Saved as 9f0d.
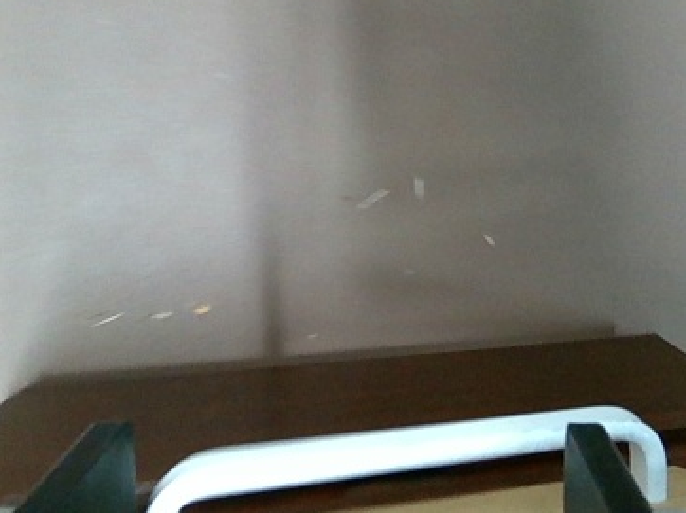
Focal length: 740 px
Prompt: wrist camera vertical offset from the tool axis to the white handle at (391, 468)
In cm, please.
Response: 3.8 down

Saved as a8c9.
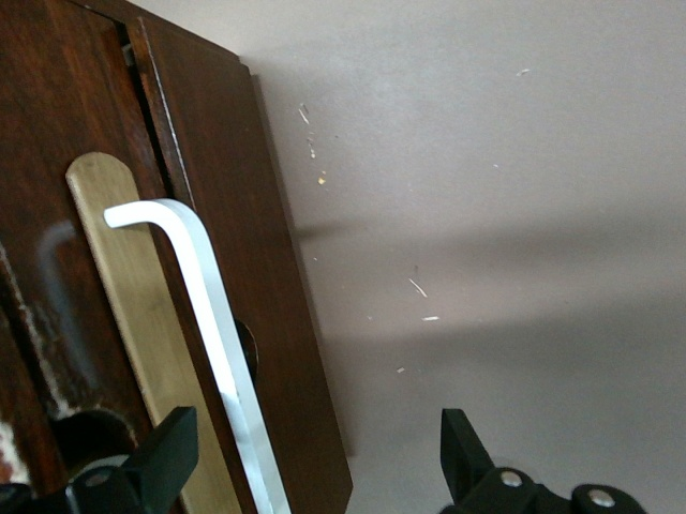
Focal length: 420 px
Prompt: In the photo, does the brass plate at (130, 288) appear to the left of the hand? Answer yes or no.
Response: Yes

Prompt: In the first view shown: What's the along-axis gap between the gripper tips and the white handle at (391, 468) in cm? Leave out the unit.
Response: 6.2

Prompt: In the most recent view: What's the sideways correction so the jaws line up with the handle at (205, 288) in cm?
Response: 4.0 to the left

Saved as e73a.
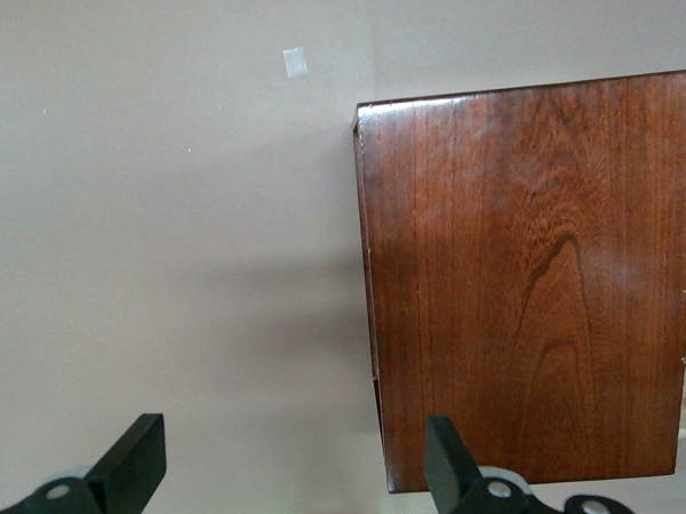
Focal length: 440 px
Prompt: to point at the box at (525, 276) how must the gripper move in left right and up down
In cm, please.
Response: 17.2 to the right, 3.1 up

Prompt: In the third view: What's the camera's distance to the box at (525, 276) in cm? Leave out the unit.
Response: 35.5

